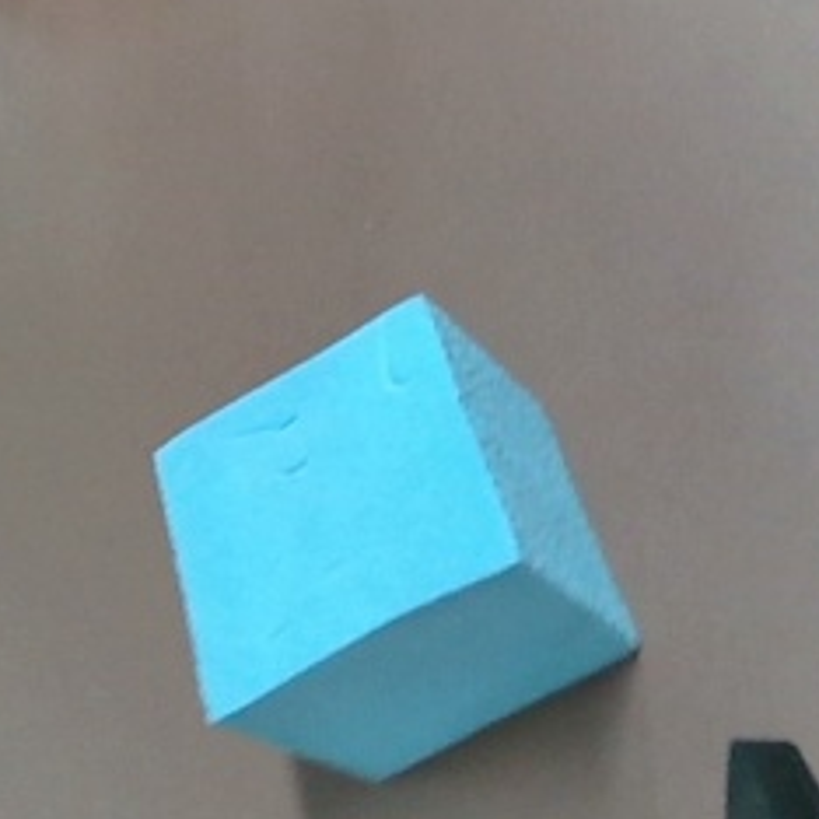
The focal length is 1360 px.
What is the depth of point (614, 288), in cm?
30.6
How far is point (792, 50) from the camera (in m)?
0.315
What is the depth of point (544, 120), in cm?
33.7
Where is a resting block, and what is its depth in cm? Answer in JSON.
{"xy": [393, 568], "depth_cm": 22.8}
